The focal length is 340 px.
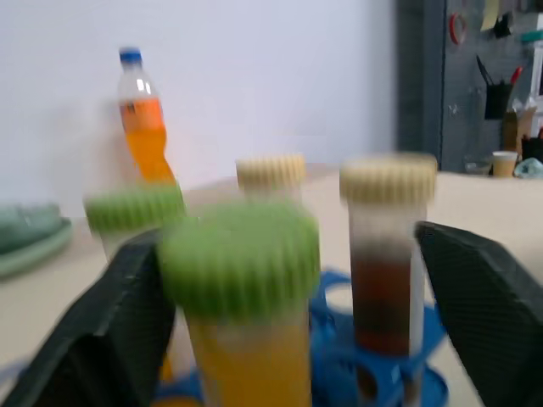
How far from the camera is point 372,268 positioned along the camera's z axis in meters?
0.125

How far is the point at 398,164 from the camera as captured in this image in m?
0.118

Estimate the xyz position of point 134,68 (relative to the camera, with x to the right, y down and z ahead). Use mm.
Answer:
(-208, -207, 503)

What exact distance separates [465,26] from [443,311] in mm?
1209

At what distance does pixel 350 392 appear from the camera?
0.433 ft

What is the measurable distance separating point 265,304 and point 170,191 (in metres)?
0.065

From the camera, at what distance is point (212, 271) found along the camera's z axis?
6.6cm

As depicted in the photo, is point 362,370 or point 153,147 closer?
point 362,370

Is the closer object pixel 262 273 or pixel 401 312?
pixel 262 273

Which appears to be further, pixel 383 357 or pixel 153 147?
pixel 153 147

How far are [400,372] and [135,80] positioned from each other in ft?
1.711

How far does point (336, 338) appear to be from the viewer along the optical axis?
0.478ft

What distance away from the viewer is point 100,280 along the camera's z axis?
0.067m

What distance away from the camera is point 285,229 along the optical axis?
0.079 meters

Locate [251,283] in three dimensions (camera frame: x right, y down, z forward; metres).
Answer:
(-0.004, 0.016, 0.066)

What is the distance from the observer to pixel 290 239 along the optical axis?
0.249 ft

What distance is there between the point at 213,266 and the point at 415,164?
0.275ft
